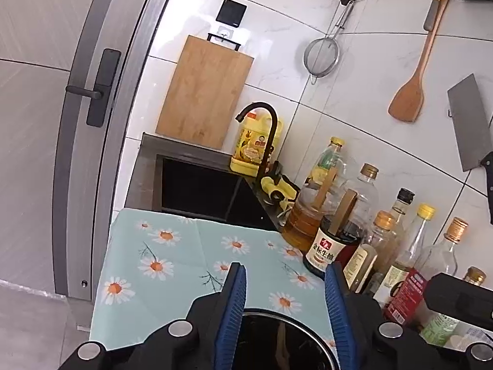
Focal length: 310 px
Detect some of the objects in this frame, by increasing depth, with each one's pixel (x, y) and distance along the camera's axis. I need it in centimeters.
1. glass bottle: [408, 306], 50.1 cm
2. glass bottle: [387, 278], 54.5 cm
3. glass bottle: [378, 236], 55.9 cm
4. glass bottle: [367, 202], 63.0 cm
5. glass bottle: [331, 157], 80.4 cm
6. wooden cutting board: [207, 83], 101.6 cm
7. yellow oil jug: [255, 127], 110.9 cm

